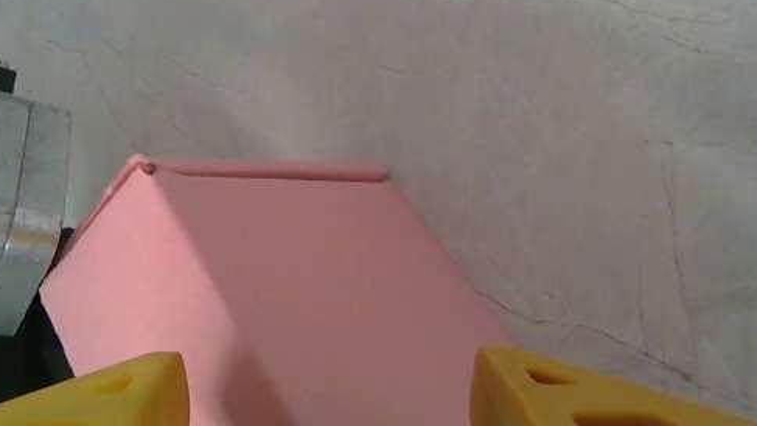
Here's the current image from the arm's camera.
> With 1 cm more along my pointing direction, would I still be short of the pink box at (327, 327)?
yes
